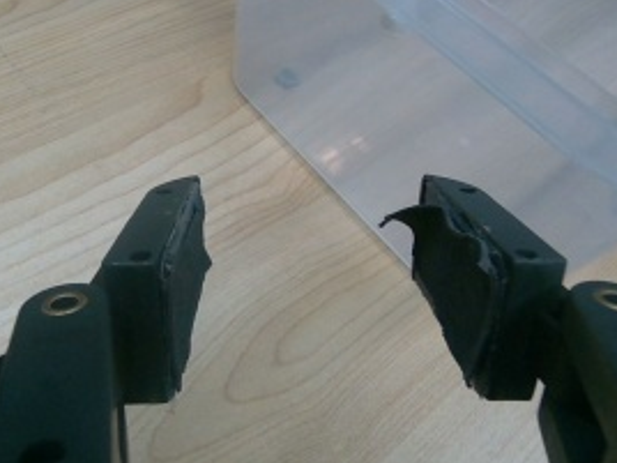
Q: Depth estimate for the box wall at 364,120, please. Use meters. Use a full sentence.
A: The camera is separated from the box wall at 364,120 by 0.240 meters.
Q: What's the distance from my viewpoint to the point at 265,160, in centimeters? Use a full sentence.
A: From where the picture was taken, the point at 265,160 is about 22.0 centimeters away.
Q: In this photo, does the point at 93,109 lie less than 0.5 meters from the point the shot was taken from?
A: yes
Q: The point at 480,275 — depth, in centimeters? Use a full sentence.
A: Along the camera's viewing axis, the point at 480,275 is 8.6 centimeters out.
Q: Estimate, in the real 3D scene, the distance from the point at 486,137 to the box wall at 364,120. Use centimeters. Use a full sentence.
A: From the point at 486,137 to the box wall at 364,120 it is 6.4 centimeters.
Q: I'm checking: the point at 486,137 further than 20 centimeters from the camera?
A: yes
